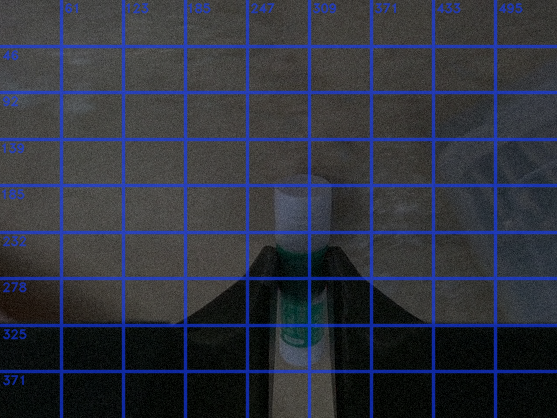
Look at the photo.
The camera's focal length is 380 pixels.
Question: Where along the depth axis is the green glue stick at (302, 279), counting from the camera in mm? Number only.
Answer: 137

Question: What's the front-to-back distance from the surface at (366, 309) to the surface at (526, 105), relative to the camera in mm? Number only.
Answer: 32

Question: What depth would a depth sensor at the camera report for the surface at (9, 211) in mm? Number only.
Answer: 161

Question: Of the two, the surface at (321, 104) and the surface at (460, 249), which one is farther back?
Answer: surface at (460, 249)

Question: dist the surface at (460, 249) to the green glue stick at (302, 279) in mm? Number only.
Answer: 73

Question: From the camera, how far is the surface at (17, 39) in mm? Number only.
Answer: 131

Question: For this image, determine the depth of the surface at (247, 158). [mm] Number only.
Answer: 144

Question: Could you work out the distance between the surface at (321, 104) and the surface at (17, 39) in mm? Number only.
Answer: 103

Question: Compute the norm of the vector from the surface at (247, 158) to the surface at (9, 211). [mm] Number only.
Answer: 101

